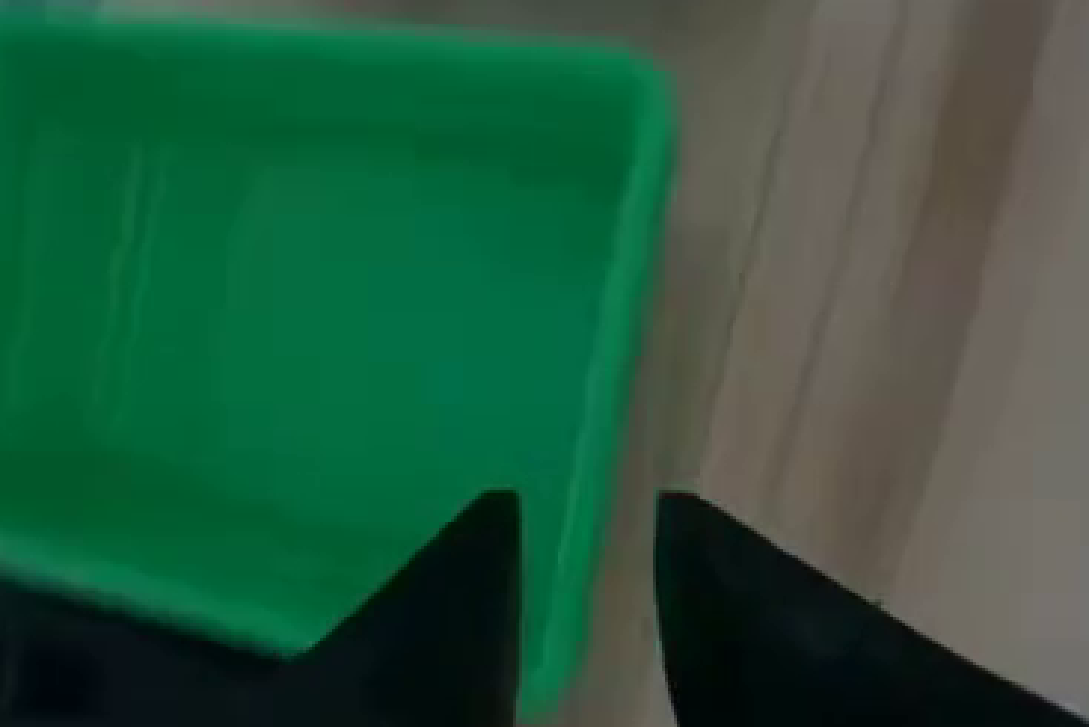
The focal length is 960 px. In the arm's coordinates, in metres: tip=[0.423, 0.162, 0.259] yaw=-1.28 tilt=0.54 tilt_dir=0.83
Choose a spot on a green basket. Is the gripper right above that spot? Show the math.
Green basket: pixel (289, 235)
Spot straight below the gripper: (756, 498)
Gap right in the picture: about -0.098 m
Gap up in the picture: about 0.067 m
Picture right, in the arm's axes = (cos(yaw), sin(yaw)) = (cos(-1.28), sin(-1.28)) = (0.287, -0.958)
Picture up, in the arm's axes = (-sin(yaw), cos(yaw)) = (0.958, 0.287)
Move = gap right * picture right + gap up * picture up = -0.098 * (0.287, -0.958) + 0.067 * (0.958, 0.287) = (0.036, 0.113) m
Target = tip + move = (0.423, 0.162) + (0.036, 0.113) = (0.459, 0.275) m
Length of the move = sqrt(0.036^2 + 0.113^2) = 0.119 m
Lined up (within 0.02 m)? 0.119 >= 0.02, so no
